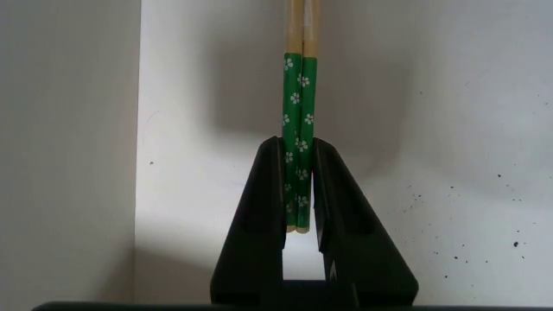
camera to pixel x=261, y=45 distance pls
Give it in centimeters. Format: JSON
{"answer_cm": 14.7}
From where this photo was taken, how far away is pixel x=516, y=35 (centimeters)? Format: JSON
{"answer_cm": 12.5}
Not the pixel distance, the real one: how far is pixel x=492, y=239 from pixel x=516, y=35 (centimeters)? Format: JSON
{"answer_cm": 10.3}
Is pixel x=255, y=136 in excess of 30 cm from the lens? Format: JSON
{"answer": false}
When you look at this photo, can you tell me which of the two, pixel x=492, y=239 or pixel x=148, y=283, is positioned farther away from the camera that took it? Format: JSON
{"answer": "pixel x=148, y=283"}
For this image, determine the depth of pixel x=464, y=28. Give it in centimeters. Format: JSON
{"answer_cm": 12.9}
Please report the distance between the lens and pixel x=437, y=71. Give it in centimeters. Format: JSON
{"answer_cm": 13.6}
